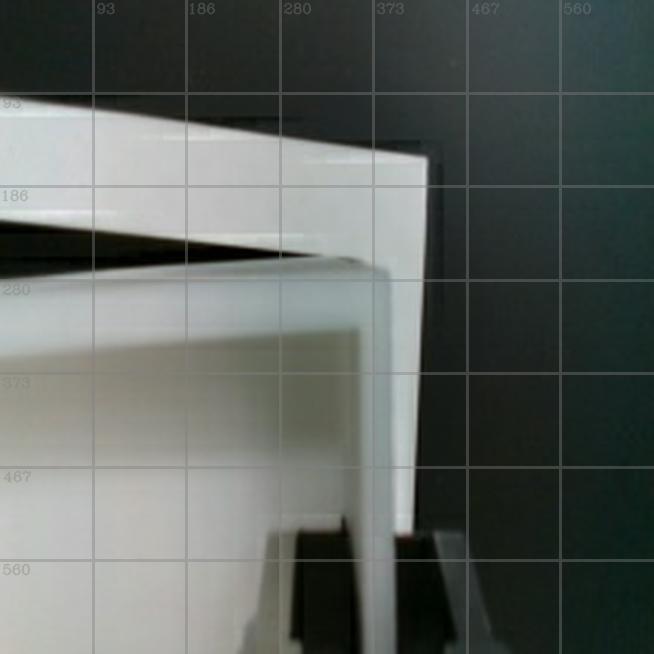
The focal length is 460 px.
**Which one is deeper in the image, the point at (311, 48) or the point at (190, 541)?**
point at (311, 48)

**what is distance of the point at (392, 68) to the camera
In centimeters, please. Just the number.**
17.8

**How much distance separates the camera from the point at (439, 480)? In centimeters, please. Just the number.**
18.8

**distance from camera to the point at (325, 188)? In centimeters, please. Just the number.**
14.8

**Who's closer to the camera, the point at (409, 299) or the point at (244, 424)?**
point at (244, 424)

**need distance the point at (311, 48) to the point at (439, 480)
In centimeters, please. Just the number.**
10.9

